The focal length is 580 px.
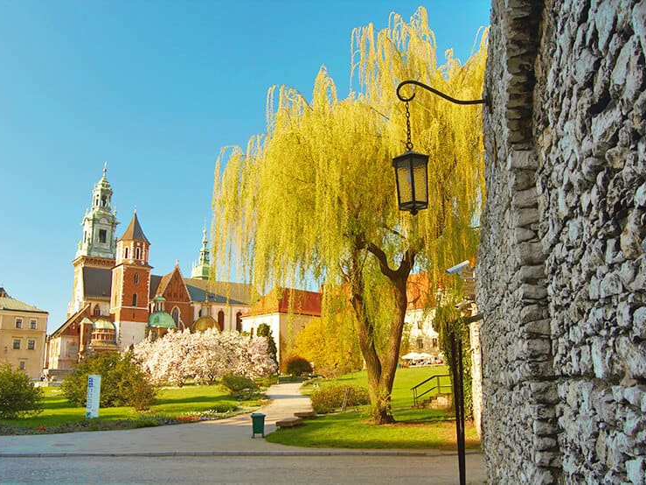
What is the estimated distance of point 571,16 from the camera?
8.44 feet

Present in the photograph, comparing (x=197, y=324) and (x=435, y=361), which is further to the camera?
(x=197, y=324)

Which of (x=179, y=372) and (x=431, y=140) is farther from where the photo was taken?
(x=179, y=372)

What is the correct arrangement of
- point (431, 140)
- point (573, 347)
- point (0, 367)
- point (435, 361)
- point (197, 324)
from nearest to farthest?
1. point (573, 347)
2. point (431, 140)
3. point (0, 367)
4. point (435, 361)
5. point (197, 324)

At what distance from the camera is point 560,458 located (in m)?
3.41

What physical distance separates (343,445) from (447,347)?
5.48m

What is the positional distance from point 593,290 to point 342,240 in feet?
31.1

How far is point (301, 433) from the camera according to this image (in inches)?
582

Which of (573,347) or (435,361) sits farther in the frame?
(435,361)

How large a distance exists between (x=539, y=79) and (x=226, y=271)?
10136mm

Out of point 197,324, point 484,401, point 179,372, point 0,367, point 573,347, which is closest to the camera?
point 573,347

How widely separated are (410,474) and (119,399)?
2037 centimetres

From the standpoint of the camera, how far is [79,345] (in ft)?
227

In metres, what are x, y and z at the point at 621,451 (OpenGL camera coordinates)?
(1.13, -0.79, -2.18)

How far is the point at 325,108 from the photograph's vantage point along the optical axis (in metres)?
12.6

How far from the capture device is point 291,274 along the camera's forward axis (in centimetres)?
1214

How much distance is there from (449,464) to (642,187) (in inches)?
352

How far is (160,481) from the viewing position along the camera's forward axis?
9115 mm

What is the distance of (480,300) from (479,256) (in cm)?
58

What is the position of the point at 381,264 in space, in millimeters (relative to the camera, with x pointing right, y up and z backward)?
(1326, -504, -13048)

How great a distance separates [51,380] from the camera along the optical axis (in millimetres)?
59054

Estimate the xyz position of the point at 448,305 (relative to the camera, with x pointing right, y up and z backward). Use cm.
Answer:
(284, -144, -1311)

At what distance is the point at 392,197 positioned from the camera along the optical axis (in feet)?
41.0
